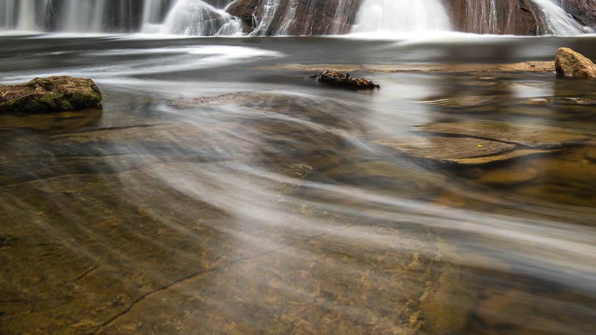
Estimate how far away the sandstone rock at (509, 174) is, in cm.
260.7
